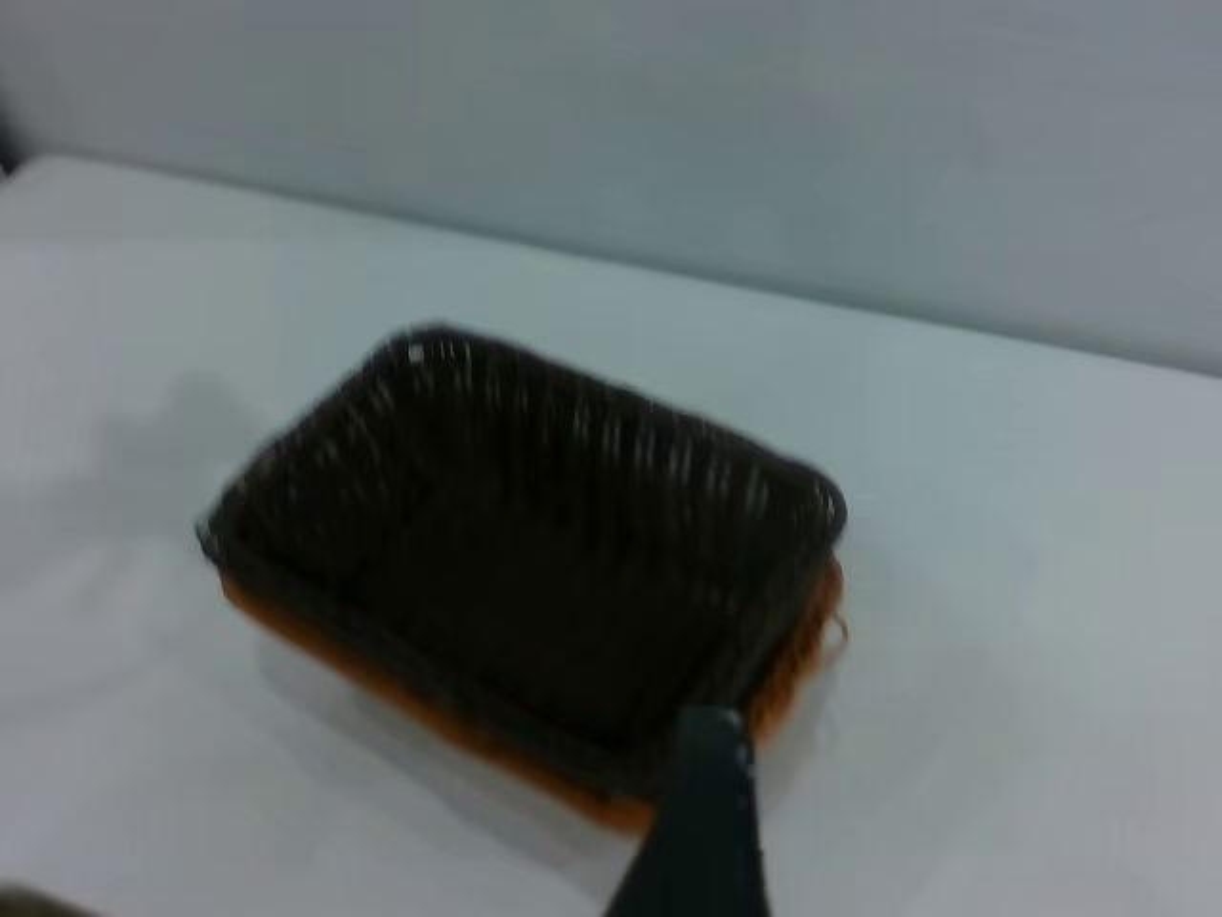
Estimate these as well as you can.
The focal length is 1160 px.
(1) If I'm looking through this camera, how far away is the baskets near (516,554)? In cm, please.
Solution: 70.2 cm
